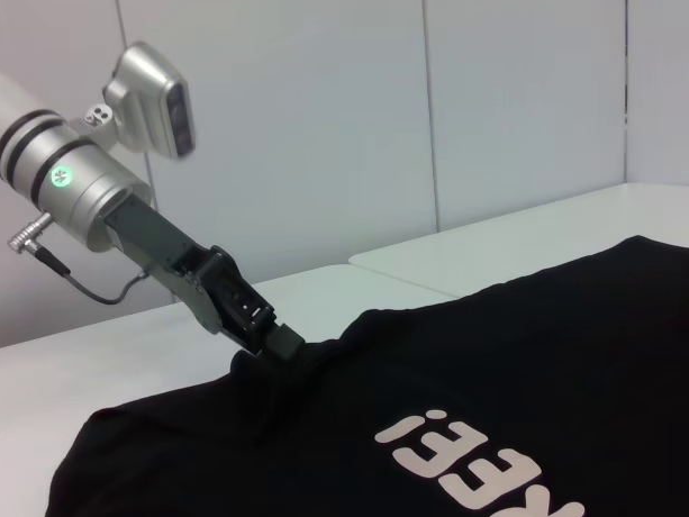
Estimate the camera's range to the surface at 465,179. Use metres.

The camera is 1.018 m from the surface at 465,179.

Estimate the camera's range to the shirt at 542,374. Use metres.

The camera is 0.505 m from the shirt at 542,374.

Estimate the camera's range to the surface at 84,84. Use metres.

The camera is 0.770 m from the surface at 84,84.

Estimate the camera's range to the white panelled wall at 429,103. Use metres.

The camera is 0.965 m from the white panelled wall at 429,103.

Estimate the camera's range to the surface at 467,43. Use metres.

The camera is 0.972 m from the surface at 467,43.

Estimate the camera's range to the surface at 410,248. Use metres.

The camera is 0.915 m from the surface at 410,248.

